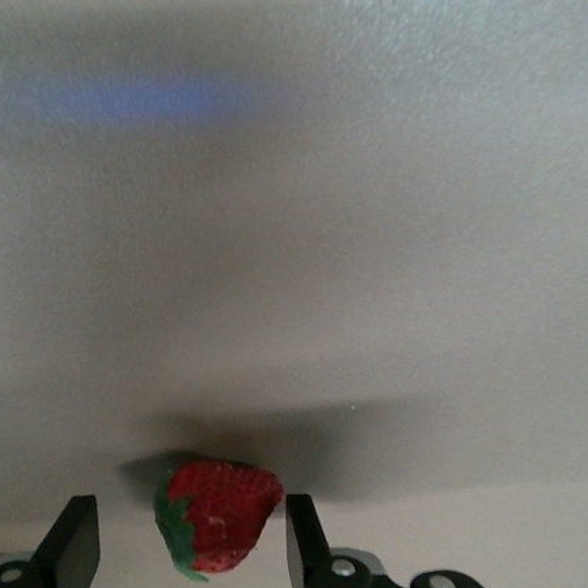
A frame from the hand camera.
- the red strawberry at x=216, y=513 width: 3 centimeters.
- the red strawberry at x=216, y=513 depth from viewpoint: 15 centimeters.
